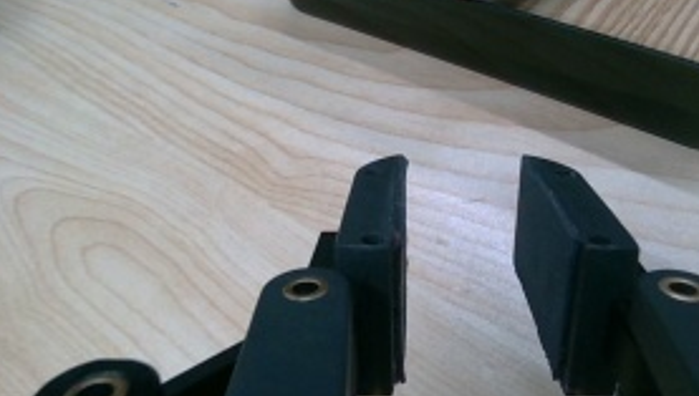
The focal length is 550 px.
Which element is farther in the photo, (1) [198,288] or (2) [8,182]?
(2) [8,182]

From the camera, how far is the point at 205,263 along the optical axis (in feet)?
0.58

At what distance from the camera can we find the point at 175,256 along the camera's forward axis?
0.18 m

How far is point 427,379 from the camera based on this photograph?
13.2cm

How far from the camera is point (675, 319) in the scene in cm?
6.0

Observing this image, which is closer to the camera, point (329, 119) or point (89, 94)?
point (329, 119)

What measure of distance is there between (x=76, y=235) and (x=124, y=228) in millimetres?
19

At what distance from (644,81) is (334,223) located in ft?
0.31

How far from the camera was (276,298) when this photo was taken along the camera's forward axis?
70 mm

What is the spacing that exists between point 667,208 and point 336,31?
0.14m

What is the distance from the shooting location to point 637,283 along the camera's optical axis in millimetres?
68

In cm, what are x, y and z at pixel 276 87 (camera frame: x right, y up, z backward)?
(-2.7, 4.2, -21.3)

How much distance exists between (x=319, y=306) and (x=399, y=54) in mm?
150

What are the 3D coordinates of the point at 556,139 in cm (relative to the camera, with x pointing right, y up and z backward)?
(6.2, 1.7, -15.7)

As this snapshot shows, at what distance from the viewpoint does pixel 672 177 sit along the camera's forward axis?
0.14 metres

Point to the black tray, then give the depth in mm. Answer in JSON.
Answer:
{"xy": [541, 46], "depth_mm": 150}

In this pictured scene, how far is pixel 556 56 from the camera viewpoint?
0.15 m
